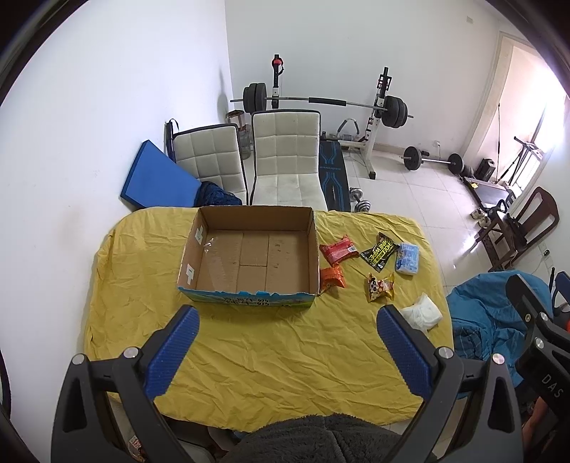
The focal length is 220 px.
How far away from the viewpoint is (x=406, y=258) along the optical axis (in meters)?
0.595

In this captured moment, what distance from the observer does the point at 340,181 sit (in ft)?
5.588

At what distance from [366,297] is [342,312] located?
0.086m

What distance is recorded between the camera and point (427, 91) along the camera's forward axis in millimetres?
1546

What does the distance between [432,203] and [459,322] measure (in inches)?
60.78

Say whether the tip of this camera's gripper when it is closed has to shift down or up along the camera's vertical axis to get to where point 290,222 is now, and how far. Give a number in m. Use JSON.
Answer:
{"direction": "up", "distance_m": 0.094}

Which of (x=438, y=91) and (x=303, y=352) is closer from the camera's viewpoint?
(x=303, y=352)

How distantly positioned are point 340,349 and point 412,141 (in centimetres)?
260.1

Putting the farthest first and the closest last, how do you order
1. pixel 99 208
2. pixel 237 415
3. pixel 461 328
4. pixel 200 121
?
pixel 200 121, pixel 461 328, pixel 99 208, pixel 237 415

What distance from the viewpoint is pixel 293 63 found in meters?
1.532

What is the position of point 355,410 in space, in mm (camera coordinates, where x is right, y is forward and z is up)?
(168, 394, -405)

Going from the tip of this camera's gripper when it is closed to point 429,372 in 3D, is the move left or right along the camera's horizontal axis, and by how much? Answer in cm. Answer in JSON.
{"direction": "right", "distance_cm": 5.7}

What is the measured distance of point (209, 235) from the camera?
666 mm

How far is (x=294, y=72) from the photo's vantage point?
5.286ft

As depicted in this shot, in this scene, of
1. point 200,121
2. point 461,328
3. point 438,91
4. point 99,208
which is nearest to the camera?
point 99,208

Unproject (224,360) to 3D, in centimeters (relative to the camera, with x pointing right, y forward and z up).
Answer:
(-15.0, 46.7, -29.0)

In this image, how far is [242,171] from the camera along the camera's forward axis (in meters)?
1.140

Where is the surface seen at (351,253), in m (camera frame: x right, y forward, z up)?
(0.195, 0.630, -0.034)

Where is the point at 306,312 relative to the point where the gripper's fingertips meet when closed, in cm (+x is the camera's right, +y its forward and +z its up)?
(5.4, 41.4, -14.5)

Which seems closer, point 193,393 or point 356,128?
point 193,393

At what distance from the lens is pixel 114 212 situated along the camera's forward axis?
658mm

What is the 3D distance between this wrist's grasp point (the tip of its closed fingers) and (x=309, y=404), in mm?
449

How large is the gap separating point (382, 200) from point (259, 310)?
1.661 metres

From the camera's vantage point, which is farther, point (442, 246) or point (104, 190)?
point (442, 246)

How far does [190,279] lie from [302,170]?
1.007m

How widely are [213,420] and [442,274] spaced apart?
1742 mm

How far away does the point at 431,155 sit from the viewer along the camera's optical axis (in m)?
2.211
